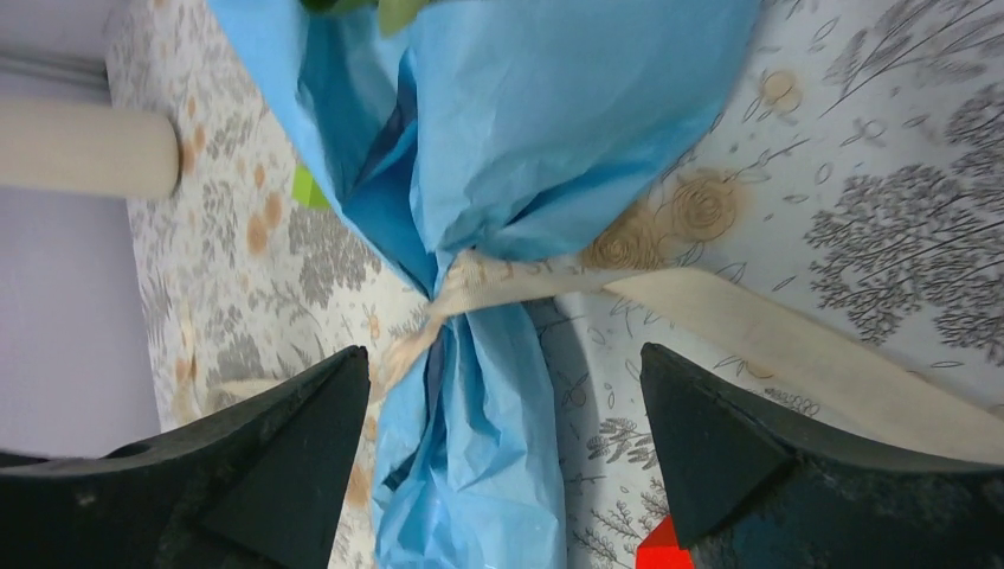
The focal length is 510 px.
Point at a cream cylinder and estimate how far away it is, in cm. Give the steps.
Pixel: (78, 147)
Endpoints: (83, 194), (92, 104)
Span in the image = √((92 - 83)² + (194 - 104)²) = 90 px
True span ≈ 9.2 cm
Distance from the camera = focal length · true span / span in the image = 510 · 9.2 / 90 = 52.1 cm
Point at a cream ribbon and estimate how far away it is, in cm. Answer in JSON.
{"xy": [905, 414], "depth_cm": 17.2}
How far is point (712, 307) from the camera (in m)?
0.21
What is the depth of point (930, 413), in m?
0.17
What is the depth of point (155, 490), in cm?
5.9
